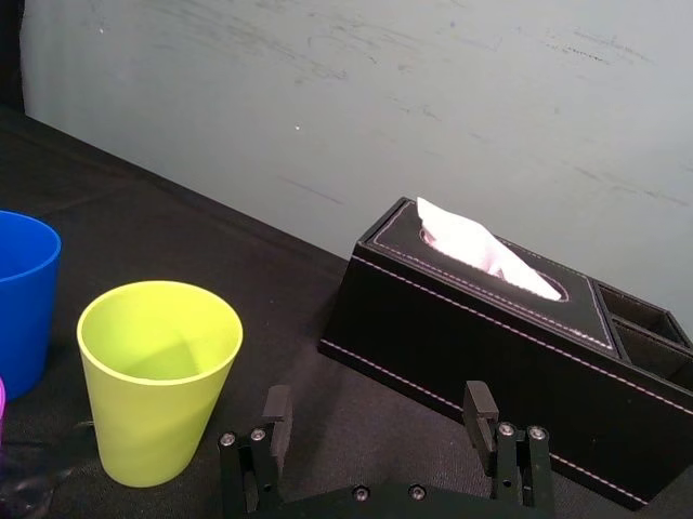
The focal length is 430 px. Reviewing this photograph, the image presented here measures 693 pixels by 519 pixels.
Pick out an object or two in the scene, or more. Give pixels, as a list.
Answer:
- yellow-green cup [158, 378]

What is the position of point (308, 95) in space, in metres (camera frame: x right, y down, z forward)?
(-0.066, -0.265, 0.658)

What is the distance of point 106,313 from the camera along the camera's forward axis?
0.182 m

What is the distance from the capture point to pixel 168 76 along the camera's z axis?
725mm

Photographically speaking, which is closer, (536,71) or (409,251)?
(409,251)

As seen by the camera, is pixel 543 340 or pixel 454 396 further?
pixel 454 396

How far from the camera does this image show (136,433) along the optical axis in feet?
0.556

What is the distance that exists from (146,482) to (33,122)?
1.636 feet

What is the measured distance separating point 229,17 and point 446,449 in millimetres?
678

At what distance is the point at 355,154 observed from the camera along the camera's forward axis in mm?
667

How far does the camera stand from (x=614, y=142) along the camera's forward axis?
54.3 centimetres

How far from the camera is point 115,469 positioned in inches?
7.53

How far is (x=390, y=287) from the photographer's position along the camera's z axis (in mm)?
275

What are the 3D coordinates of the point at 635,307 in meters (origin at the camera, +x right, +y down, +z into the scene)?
(0.234, 0.034, 0.348)

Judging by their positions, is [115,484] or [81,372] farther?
[81,372]

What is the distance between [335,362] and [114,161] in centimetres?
35.8

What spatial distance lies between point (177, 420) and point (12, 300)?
89 mm

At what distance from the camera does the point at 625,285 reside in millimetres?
608
